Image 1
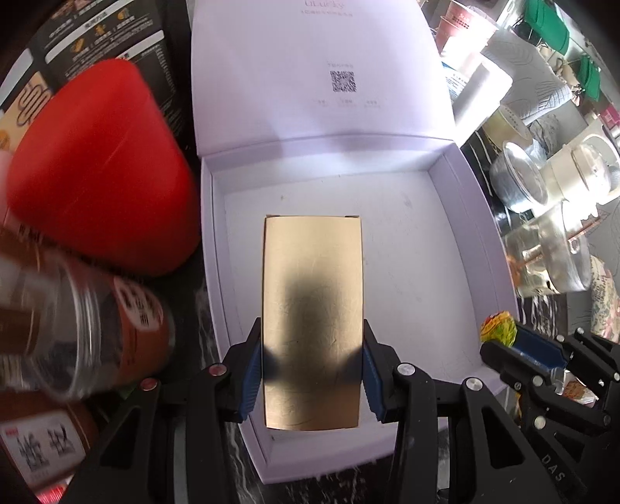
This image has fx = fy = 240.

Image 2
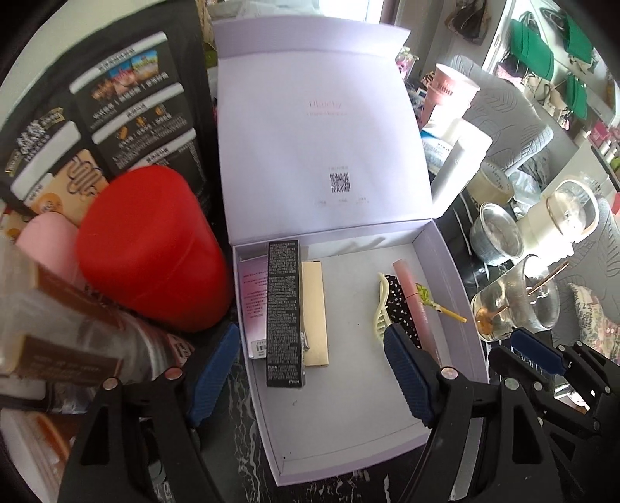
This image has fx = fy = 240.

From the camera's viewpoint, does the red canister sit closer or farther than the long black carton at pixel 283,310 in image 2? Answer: closer
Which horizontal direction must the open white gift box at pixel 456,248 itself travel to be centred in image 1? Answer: left
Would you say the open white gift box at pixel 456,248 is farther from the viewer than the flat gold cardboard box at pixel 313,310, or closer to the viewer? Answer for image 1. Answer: farther
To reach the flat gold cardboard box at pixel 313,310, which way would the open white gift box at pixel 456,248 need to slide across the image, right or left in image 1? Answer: left
